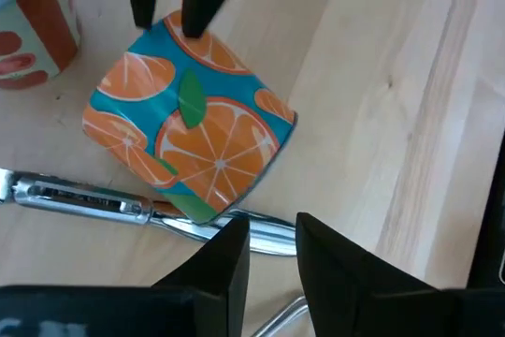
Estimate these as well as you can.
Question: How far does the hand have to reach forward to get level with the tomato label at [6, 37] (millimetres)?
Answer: Estimated 10 millimetres.

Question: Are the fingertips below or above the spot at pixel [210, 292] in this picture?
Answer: The fingertips appear above the spot at pixel [210, 292] in the picture.

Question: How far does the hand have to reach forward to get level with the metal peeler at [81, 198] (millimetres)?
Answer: Estimated 22 millimetres.

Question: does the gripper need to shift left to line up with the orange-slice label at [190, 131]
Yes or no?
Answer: Yes

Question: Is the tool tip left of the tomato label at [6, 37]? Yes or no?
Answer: No

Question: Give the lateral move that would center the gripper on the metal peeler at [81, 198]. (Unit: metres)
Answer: Roughly 0.080 metres left.

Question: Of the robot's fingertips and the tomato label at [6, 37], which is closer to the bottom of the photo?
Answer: The robot's fingertips are nearer the bottom of the photo than the tomato label at [6, 37].

